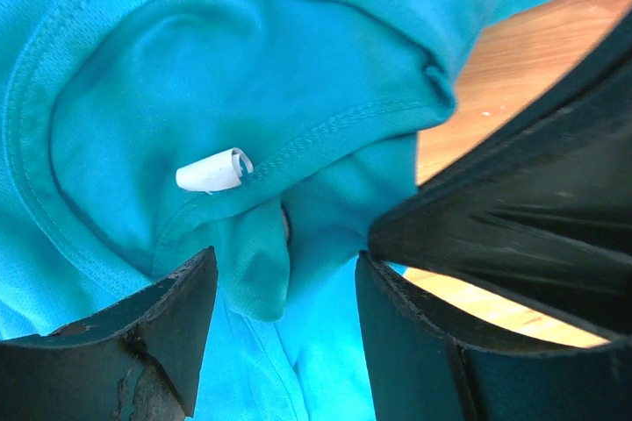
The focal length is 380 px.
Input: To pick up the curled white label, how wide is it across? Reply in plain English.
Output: To grasp the curled white label, the gripper must open about 1.3 cm.
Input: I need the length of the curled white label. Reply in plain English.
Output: The longest visible dimension of the curled white label is 2.8 cm.
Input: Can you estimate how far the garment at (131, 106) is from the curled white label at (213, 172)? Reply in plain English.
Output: Going straight from the curled white label to the garment covers 4.6 cm.
